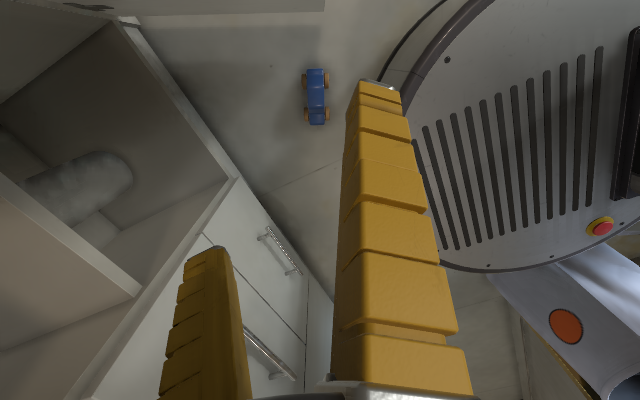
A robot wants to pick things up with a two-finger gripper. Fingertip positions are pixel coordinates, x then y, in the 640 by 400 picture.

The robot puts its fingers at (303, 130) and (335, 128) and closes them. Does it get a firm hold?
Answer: No

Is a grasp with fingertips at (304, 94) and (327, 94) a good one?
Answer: Yes

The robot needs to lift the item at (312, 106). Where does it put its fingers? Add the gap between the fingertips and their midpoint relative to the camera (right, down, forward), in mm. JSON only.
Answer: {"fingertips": [[303, 99], [328, 98]], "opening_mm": 59, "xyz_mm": [-9, -235, 566]}

